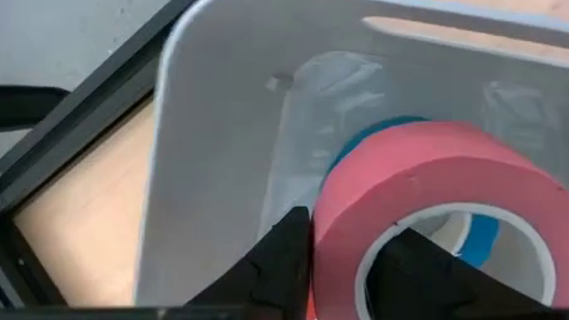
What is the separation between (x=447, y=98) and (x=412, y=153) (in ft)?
0.248

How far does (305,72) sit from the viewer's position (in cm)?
16.0

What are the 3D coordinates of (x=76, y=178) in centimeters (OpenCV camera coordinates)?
(-10.6, 0.9, 20.8)

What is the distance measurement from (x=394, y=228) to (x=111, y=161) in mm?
158

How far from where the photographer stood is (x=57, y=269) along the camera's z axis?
22.4 cm

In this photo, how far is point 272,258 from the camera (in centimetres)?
7.6

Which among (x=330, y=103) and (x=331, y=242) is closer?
(x=331, y=242)

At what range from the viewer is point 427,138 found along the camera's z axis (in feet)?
0.292

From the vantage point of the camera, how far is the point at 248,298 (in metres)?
0.062

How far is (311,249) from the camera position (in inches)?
3.49

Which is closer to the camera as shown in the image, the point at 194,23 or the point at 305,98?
the point at 194,23

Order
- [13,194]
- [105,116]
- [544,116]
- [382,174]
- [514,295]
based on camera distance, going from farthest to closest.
[13,194] > [105,116] > [544,116] > [382,174] > [514,295]

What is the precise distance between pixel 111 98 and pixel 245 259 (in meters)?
0.130

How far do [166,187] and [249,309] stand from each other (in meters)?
0.072

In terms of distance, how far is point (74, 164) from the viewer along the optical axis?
207mm

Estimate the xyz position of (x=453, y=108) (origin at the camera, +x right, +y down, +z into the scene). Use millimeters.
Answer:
(63, -19, 148)

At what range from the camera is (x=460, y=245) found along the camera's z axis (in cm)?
10.9
